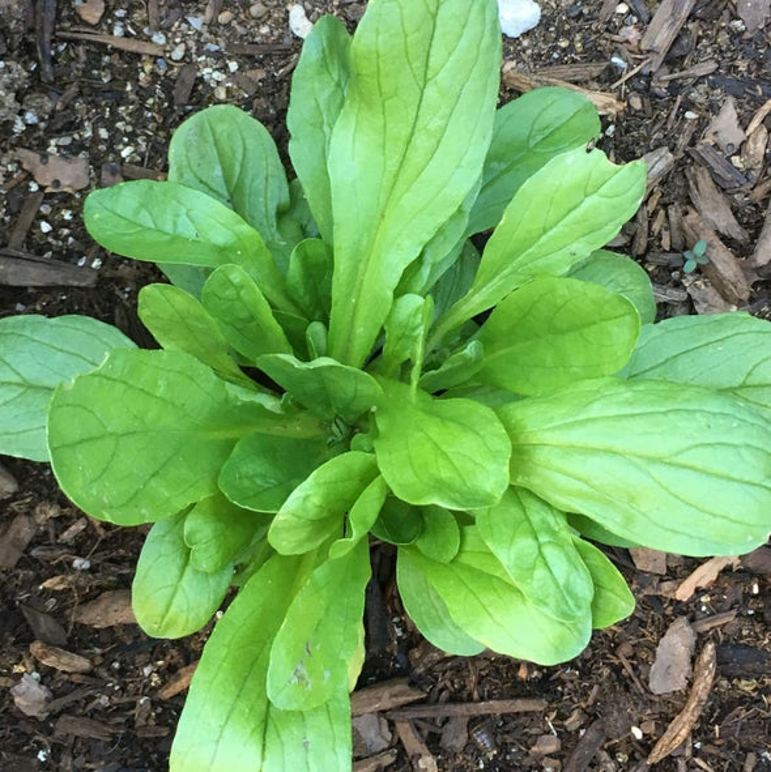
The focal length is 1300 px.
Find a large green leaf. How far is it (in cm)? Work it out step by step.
Pixel: (150, 434)
Opposite edges: (51, 455), (312, 421)
Apparent size = sqrt((312 - 51)**2 + (455 - 421)**2) = 263 px
True size ~ 7.1 cm
Depth = focal length * true size / apparent size = 1300 * 7.1 / 263 = 35.1 cm
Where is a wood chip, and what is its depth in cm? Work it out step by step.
Pixel: (689, 708)
Opposite edges: (656, 763), (714, 644)
Apparent size = sqrt((714 - 656)**2 + (763 - 644)**2) = 132 px
True size ~ 4.8 cm
Depth = focal length * true size / apparent size = 1300 * 4.8 / 132 = 47.3 cm
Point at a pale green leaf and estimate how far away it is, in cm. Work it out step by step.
Pixel: (319, 632)
Opposite edges: (286, 709), (361, 541)
Apparent size = sqrt((361 - 286)**2 + (709 - 541)**2) = 184 px
True size ~ 5.3 cm
Depth = focal length * true size / apparent size = 1300 * 5.3 / 184 = 37.4 cm
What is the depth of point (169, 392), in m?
0.353
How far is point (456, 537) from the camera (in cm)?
39.3
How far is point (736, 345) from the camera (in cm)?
40.4
